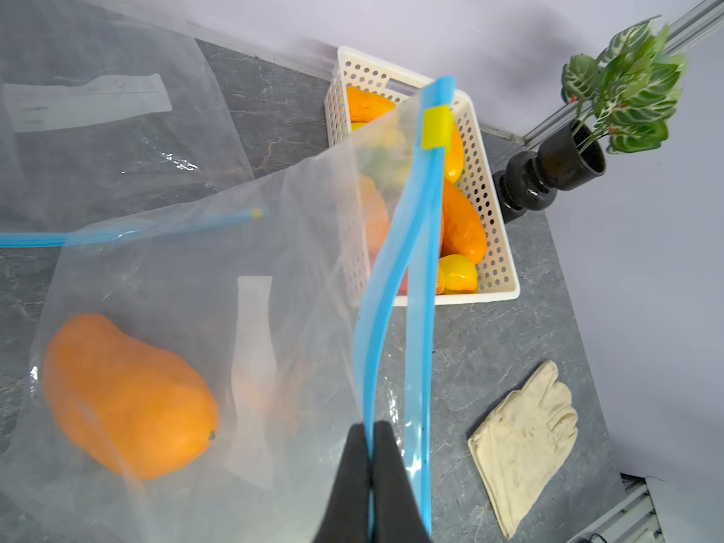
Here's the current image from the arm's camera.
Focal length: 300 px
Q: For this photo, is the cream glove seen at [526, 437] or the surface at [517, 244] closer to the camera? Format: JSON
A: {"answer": "cream glove seen at [526, 437]"}
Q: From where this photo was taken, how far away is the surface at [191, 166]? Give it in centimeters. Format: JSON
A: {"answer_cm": 35.7}
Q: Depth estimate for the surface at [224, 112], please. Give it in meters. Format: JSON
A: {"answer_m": 0.394}
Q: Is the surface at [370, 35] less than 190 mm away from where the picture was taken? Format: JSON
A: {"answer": false}
